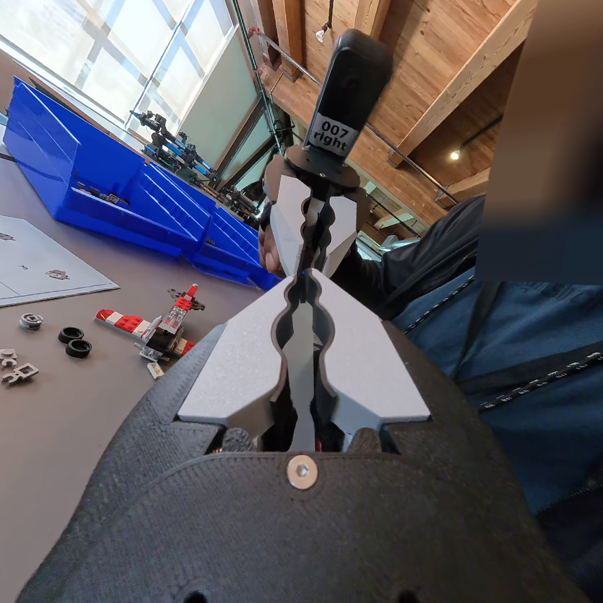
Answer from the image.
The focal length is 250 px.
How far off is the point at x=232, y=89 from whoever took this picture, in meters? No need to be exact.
4.33
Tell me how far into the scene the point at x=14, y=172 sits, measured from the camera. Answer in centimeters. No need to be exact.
36
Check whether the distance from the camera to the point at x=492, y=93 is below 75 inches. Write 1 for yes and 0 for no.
0
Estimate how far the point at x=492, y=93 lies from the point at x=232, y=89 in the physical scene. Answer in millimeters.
3874
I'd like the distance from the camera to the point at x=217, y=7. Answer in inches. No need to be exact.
126
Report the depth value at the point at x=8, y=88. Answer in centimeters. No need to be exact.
200
